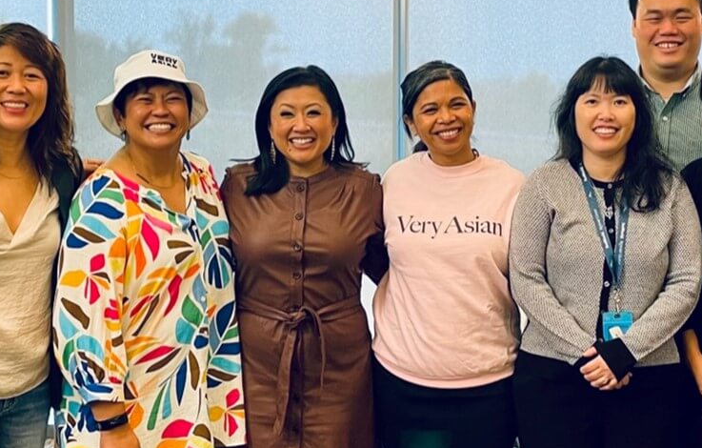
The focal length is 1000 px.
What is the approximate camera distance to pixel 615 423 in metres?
2.31

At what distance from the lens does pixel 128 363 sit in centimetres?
226

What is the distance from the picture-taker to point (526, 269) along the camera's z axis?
236 cm

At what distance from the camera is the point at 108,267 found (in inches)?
85.7

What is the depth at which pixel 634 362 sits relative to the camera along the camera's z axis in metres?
2.24

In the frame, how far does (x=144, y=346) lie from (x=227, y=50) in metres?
3.05

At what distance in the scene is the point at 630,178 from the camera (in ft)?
7.67

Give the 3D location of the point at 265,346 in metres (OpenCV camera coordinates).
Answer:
(-0.21, 0.30, 2.47)

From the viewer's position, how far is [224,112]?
17.0 ft

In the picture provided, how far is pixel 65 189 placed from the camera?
7.48 feet

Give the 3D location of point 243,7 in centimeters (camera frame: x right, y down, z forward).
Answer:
(-53, -108, 505)

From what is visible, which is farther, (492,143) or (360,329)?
(492,143)

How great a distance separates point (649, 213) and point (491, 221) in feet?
1.26

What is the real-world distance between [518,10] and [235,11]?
1.41m

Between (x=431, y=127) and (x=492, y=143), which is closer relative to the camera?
(x=431, y=127)

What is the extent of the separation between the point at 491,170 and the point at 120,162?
90 centimetres

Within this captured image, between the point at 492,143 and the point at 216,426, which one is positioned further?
the point at 492,143

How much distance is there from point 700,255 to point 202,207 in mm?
1179

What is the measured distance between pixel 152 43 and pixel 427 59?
1375 mm

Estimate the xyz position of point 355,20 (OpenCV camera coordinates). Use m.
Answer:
(0.03, -1.01, 5.00)

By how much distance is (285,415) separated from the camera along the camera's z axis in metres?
2.47
